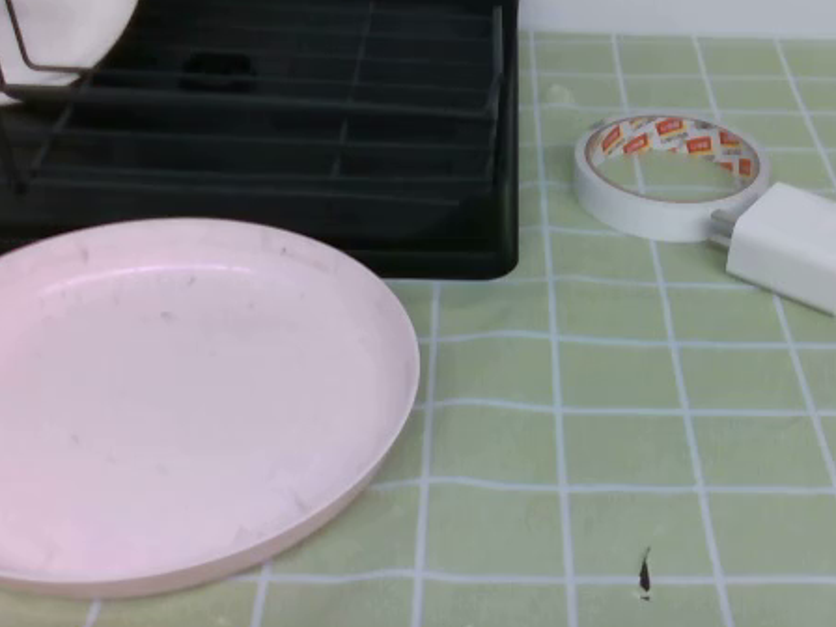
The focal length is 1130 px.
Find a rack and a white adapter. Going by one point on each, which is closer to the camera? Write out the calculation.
Rack: pixel (325, 116), depth ≈ 50.9 cm
White adapter: pixel (805, 247), depth ≈ 45.9 cm
Depths: 45.9 < 50.9
Closer: white adapter
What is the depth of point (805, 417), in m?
0.42
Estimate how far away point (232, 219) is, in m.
0.46
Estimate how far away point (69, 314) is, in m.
0.44
